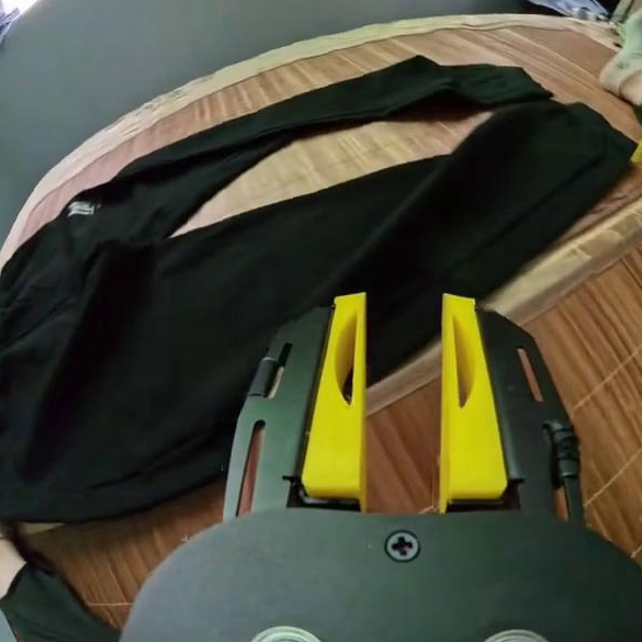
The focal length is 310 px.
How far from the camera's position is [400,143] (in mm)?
331

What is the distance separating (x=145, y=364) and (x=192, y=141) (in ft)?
1.166

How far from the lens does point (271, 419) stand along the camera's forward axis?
0.081 m

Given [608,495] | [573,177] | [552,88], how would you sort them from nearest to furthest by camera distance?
[608,495] → [573,177] → [552,88]

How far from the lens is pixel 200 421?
238 mm

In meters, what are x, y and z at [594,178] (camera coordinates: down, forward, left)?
(-0.161, 0.225, -0.293)

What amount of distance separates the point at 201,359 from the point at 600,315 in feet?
1.113

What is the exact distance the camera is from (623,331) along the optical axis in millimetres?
168

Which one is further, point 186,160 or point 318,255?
point 186,160

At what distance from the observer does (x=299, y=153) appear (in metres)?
0.365

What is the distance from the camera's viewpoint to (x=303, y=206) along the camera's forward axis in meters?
0.305

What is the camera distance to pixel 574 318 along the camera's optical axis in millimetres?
188

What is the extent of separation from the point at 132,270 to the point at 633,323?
493mm

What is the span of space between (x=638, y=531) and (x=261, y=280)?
1.210 feet

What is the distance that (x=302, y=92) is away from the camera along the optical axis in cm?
45.7

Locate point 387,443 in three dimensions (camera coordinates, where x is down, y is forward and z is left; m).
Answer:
(0.082, 0.194, -0.041)

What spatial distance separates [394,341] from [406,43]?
2.295ft

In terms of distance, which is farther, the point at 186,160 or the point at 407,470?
the point at 186,160

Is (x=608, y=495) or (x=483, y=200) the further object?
(x=483, y=200)

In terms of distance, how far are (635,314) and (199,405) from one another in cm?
37.9

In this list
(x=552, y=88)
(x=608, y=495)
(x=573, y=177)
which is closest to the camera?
(x=608, y=495)

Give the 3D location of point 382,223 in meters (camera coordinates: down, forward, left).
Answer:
(-0.089, 0.268, -0.053)

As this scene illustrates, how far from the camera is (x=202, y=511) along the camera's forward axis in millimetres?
207
